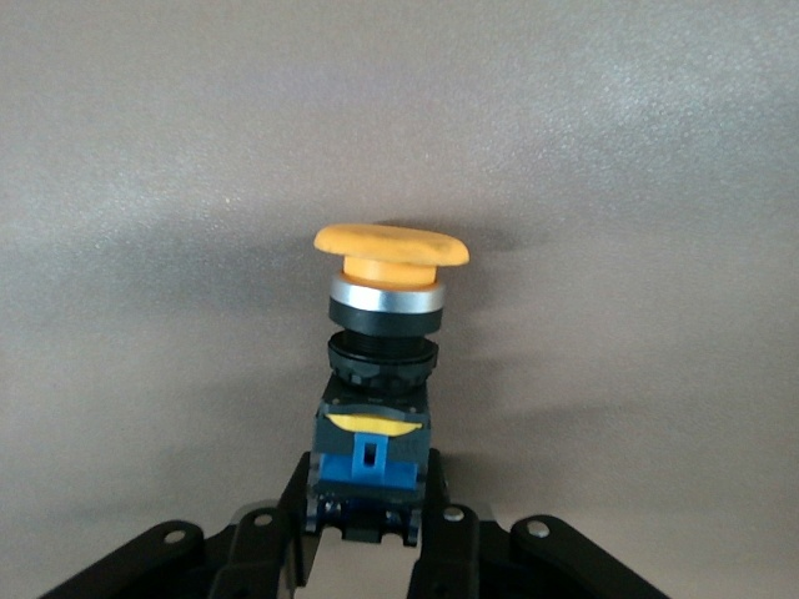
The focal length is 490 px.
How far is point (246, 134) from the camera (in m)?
0.14
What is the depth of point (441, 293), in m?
0.12
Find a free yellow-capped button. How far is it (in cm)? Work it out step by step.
Position in the image: (387, 256)
Edge pixels: (328, 252), (466, 262)
Span in the image = sqrt((466 - 328)^2 + (262 - 252)^2) = 138 px
Real span: about 3.3 cm
Distance = focal length * real span / span in the image = 490 * 3.3 / 138 = 11.7 cm
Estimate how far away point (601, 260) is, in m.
0.14
